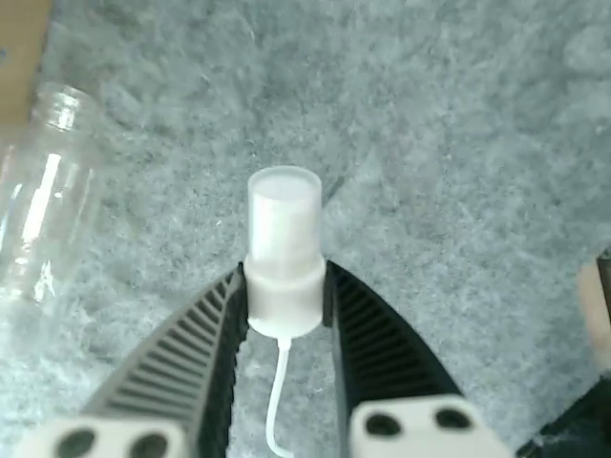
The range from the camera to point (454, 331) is 215 mm.
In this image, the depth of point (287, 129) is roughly 195 mm.
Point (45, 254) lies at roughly 215 mm from the camera.
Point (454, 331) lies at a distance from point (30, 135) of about 217 mm.
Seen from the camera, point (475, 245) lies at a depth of 205 mm.
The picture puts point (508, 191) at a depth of 198 mm.
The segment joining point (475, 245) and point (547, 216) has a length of 34 mm.
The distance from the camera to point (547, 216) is 200 mm.
